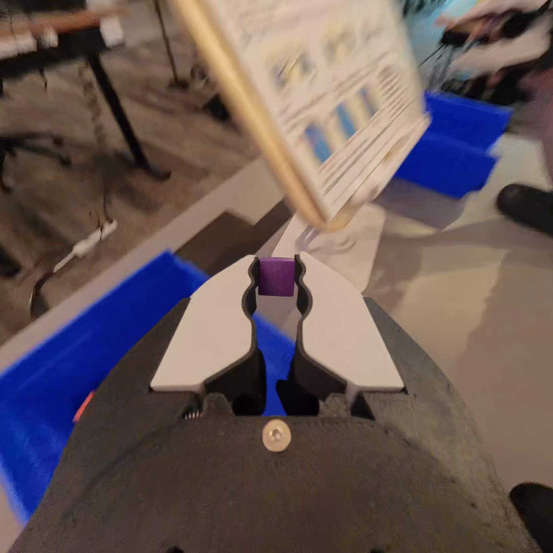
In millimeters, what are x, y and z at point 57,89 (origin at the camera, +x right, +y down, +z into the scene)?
(-2416, -2060, 2559)

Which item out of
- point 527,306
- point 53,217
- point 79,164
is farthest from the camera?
point 79,164

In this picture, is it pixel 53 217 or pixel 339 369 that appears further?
pixel 53 217

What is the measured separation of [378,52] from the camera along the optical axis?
0.28 m

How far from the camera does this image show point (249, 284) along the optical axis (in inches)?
3.96

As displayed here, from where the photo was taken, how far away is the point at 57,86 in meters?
2.60

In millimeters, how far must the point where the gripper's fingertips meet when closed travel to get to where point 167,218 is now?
1565

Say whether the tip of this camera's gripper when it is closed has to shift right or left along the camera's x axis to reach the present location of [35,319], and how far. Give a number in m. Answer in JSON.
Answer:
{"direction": "left", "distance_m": 1.143}

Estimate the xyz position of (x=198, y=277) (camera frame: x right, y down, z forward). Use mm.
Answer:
(-91, 1, 270)

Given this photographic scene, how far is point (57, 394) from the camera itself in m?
0.26

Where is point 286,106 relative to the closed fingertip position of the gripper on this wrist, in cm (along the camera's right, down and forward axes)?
(0.7, -13.0, 4.9)

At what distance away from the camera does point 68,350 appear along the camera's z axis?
0.805 feet

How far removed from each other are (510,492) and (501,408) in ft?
0.28

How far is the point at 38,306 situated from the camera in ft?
3.73

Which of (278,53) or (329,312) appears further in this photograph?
(278,53)

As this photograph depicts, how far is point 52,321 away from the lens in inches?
13.53

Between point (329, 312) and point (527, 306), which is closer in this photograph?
point (329, 312)

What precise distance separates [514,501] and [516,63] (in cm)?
49.4

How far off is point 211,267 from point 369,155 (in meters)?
0.28

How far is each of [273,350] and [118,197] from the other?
182.8 centimetres

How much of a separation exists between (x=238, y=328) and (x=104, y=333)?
27.3 cm

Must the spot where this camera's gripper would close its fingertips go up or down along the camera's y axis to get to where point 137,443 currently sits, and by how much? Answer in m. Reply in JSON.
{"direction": "down", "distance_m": 0.045}

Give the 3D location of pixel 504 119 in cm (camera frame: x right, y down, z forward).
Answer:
(50.2, -34.6, 51.0)

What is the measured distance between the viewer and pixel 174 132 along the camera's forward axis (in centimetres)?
208.6

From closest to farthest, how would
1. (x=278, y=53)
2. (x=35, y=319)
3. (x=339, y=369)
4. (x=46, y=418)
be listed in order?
(x=339, y=369) < (x=278, y=53) < (x=46, y=418) < (x=35, y=319)

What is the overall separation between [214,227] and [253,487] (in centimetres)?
44.6

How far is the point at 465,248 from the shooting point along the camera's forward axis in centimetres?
42.9
